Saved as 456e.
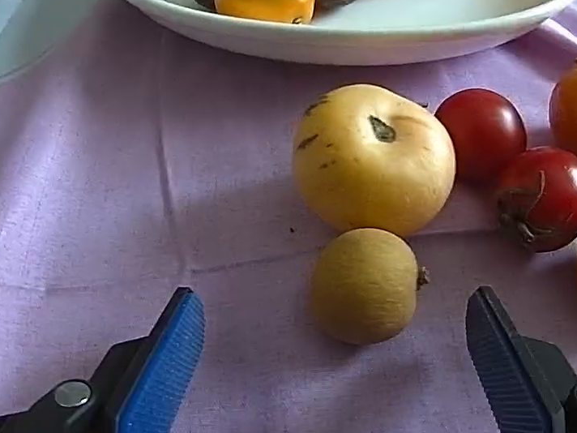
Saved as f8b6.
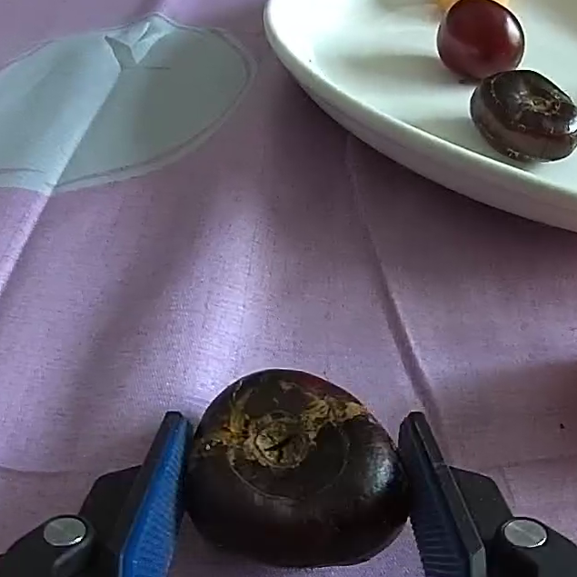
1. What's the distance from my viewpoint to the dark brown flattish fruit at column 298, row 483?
101 mm
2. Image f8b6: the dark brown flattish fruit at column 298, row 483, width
43 mm
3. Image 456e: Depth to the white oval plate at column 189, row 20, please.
167 mm
